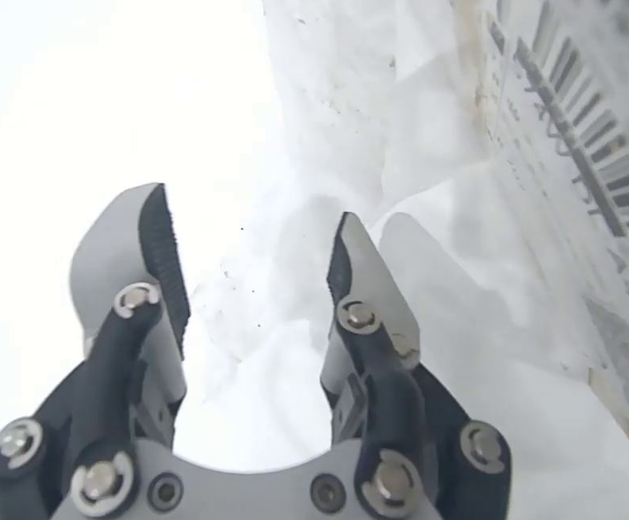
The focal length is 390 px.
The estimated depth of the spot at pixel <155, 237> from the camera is 10.4 centimetres.
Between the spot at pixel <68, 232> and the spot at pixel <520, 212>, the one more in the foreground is the spot at pixel <520, 212>.
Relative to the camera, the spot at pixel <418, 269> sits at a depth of 16.4 centimetres.
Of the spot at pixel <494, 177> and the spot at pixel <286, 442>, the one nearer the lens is the spot at pixel <494, 177>.
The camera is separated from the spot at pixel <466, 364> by 16.2 centimetres.
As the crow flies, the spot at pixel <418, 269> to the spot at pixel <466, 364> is 4.0 centimetres.
